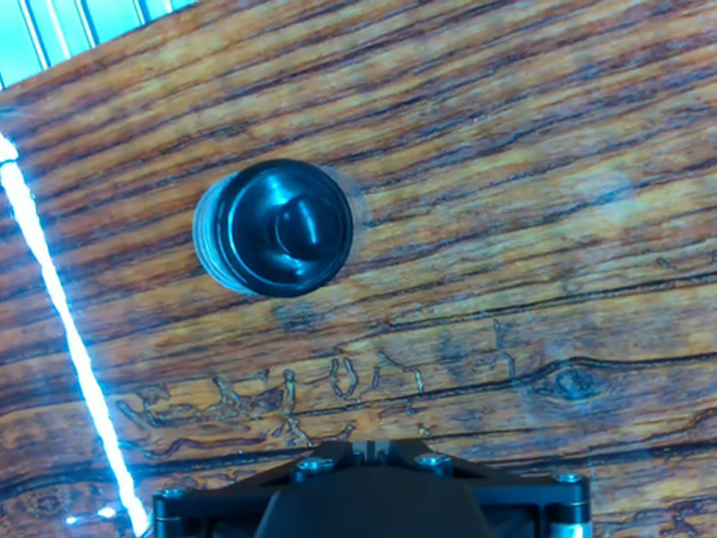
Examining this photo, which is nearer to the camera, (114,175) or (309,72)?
(309,72)

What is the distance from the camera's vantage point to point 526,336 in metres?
0.394

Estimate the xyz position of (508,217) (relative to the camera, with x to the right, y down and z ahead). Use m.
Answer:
(0.087, -0.030, 0.387)

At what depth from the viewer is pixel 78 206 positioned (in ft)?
1.520

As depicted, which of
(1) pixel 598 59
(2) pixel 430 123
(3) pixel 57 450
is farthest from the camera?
(3) pixel 57 450

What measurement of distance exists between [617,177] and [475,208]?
79mm

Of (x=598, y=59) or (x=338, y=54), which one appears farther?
(x=338, y=54)

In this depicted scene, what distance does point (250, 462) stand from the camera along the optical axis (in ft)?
1.500

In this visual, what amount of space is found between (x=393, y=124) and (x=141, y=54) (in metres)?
0.170

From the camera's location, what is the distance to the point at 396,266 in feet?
1.344

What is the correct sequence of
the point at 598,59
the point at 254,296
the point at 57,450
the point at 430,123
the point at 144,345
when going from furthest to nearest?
the point at 57,450 → the point at 144,345 → the point at 254,296 → the point at 430,123 → the point at 598,59

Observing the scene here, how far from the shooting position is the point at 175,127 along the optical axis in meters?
0.435

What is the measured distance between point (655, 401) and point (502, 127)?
0.178 m

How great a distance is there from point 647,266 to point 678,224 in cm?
2.7

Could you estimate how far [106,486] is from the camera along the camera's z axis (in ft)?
1.615

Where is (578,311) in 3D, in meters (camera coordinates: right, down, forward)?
(0.126, 0.024, 0.384)

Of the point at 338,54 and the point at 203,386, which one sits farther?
the point at 203,386

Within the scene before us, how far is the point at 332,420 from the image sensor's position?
436 mm

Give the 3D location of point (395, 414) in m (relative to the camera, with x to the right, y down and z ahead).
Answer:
(0.023, 0.092, 0.424)

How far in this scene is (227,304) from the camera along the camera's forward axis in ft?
1.455

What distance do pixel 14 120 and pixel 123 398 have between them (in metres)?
0.203

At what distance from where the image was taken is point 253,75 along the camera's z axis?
0.416 m

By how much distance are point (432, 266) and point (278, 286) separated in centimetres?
12.6
